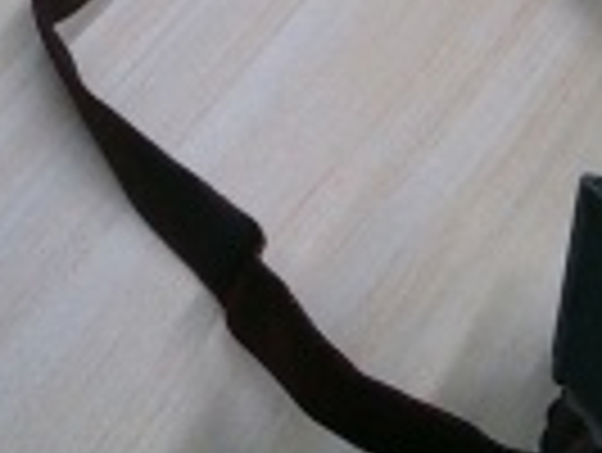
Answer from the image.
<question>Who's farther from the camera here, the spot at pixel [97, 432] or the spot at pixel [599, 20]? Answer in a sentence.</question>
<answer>Depth comparison of the spot at pixel [97, 432] and the spot at pixel [599, 20]: the farther is the spot at pixel [599, 20].</answer>
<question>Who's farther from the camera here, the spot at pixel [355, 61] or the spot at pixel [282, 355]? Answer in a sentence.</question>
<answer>Depth comparison of the spot at pixel [355, 61] and the spot at pixel [282, 355]: the farther is the spot at pixel [355, 61].</answer>
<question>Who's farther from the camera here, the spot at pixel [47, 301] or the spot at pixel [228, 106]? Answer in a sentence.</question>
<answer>Depth comparison of the spot at pixel [47, 301] and the spot at pixel [228, 106]: the farther is the spot at pixel [228, 106].</answer>
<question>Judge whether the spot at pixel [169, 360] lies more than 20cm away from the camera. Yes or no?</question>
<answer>No.</answer>
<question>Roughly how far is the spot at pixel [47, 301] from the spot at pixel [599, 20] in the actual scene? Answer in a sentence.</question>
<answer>Taking depth into account, the spot at pixel [47, 301] and the spot at pixel [599, 20] are 12.6cm apart.</answer>
